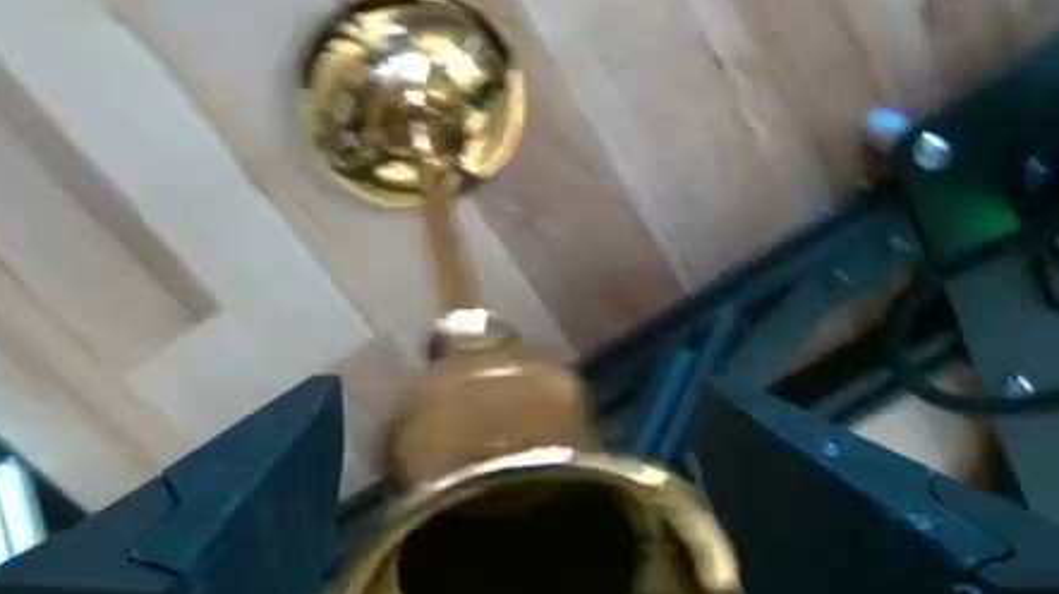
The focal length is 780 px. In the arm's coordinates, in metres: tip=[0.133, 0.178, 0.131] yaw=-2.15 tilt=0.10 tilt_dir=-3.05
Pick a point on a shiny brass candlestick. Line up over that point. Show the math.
Shiny brass candlestick: pixel (425, 152)
Where the gripper would land: (533, 402)
Error right in the image ≈ -0.012 m
Error up in the image ≈ -0.003 m
Image right, in the arm's axes = (cos(yaw), sin(yaw)) = (cos(-2.15), sin(-2.15)) = (-0.547, -0.837)
Image up, in the arm's axes = (-sin(yaw), cos(yaw)) = (0.837, -0.547)
Move = error right * image right + error up * image up = -0.012 * (-0.547, -0.837) + (-0.003) * (0.837, -0.547) = (0.004, 0.012) m
Goal = tip + move = (0.133, 0.178) + (0.004, 0.012) = (0.137, 0.190) m
Length of the move = sqrt(0.004^2 + 0.012^2) = 0.013 m
Already lined up (within 0.02 m)? 0.013 < 0.02, so yes
